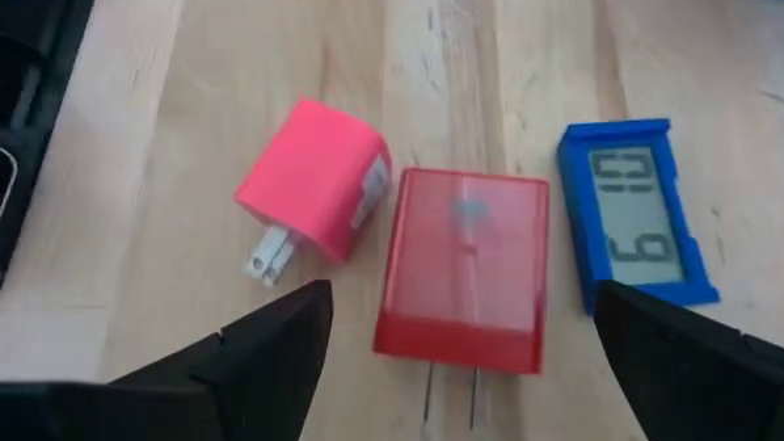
Which way, right or left in the image, would the pink plug block located at 315,176 be shoved if the red plug block located at 466,268 were pushed straight into it?

left

If the image were displayed upside down on a monitor, which of the red plug block located at 466,268 or the pink plug block located at 315,176 would a viewer see further down the screen?

the pink plug block

